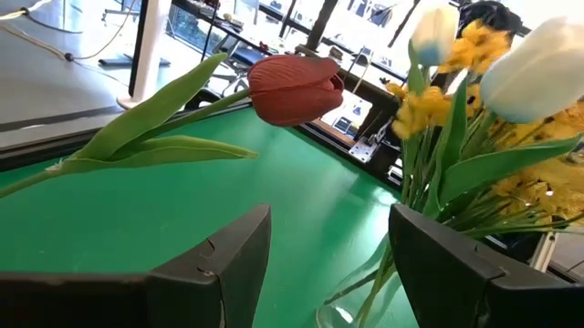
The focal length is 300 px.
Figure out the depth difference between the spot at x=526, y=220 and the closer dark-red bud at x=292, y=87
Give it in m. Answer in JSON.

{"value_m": 0.068}

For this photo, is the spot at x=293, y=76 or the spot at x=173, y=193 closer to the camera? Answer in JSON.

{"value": "spot at x=293, y=76"}

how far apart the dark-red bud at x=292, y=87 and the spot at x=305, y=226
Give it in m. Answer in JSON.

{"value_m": 0.365}

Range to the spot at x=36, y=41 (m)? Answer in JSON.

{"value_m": 2.425}

